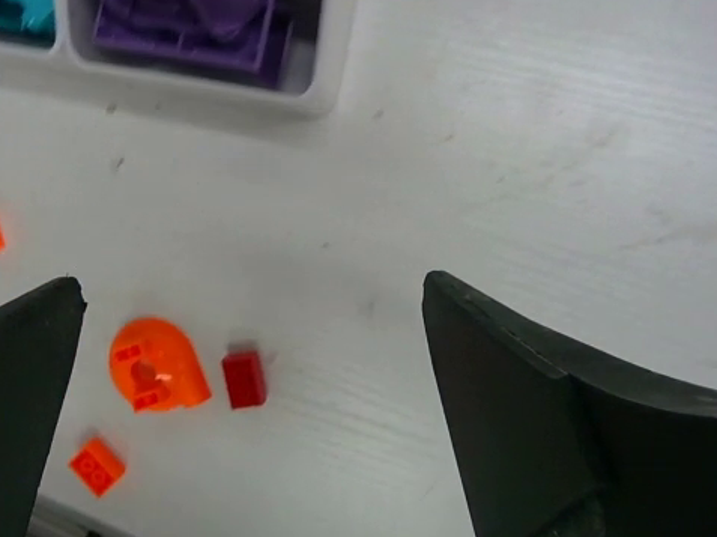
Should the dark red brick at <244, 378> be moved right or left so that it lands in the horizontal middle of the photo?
right
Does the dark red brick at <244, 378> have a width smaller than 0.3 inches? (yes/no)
No
